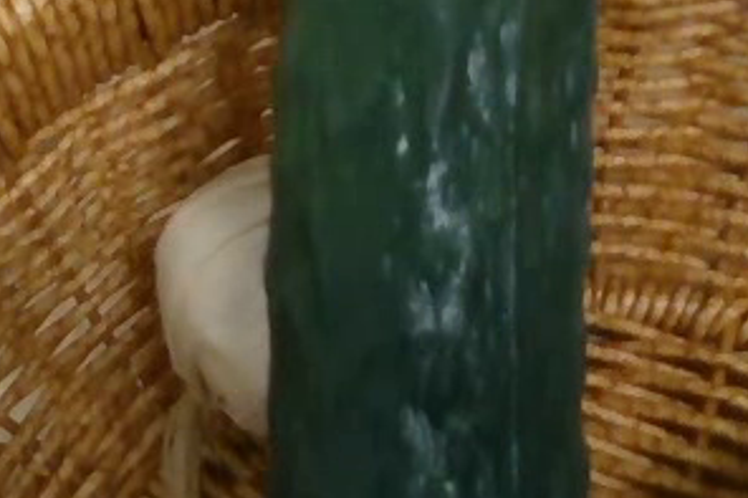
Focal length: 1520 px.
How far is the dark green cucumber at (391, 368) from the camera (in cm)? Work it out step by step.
True size ~ 3.4 cm
Edges: (274, 368), (585, 370)
Size in the image = sqrt((585 - 274)**2 + (370 - 368)**2) = 311 px
Distance = focal length * true size / size in the image = 1520 * 3.4 / 311 = 16.6 cm
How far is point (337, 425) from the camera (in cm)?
16.4
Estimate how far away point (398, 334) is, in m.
0.16
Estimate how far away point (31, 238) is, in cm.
23.0
